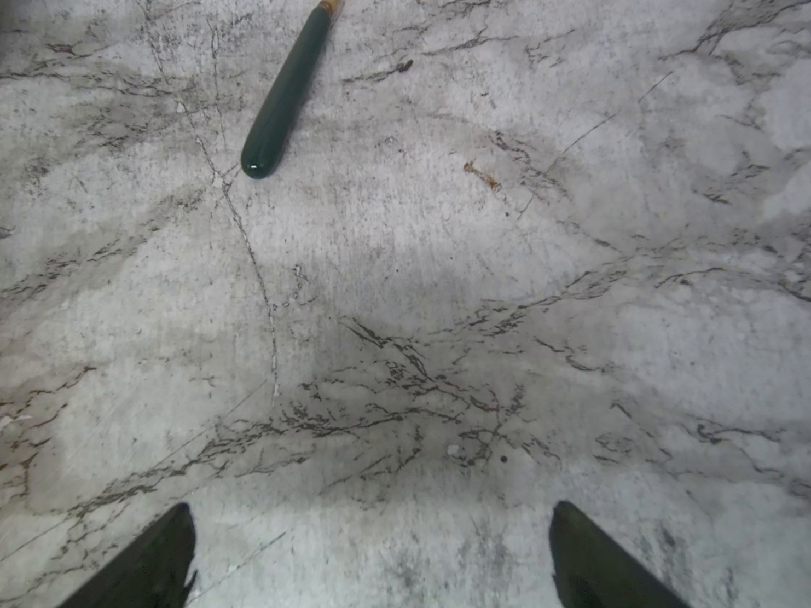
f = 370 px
Q1. Give the lateral move that would center the gripper on the dark green handle @ (264, 146). Measure in meters.
A1. left by 0.050

Q2. Robot, how far up or down in your own frame do you need to shift to line up with the dark green handle @ (264, 146) (meters)?
A2. up by 0.079

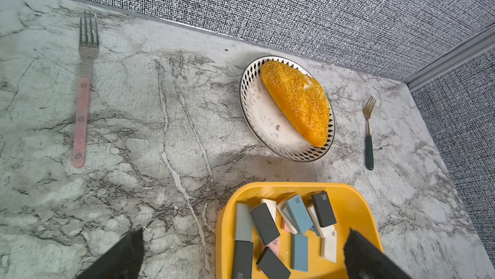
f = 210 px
Q3. Give the lateral move that would center the gripper on the pink-handled fork. Measure in meters.
A3. left by 0.227

Q4. Robot, how far up or down in your own frame do you need to shift to line up with the pink-handled fork (meters)?
A4. up by 0.066

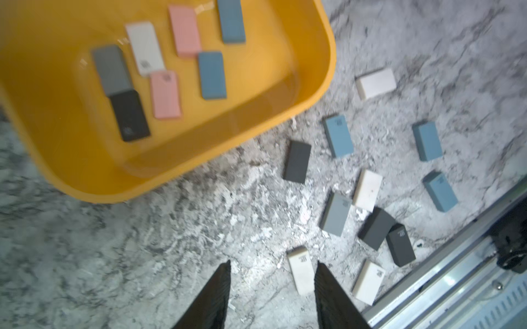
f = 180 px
Q5. Give the lateral move that would center the gripper on the white eraser @ (376, 84). Measure in meters.
A5. right by 0.128

Q6. Robot, how far up or down in your own frame do you need to shift to line up with the slate-blue rectangular rubber eraser @ (209, 58) (meters)?
A6. up by 0.097

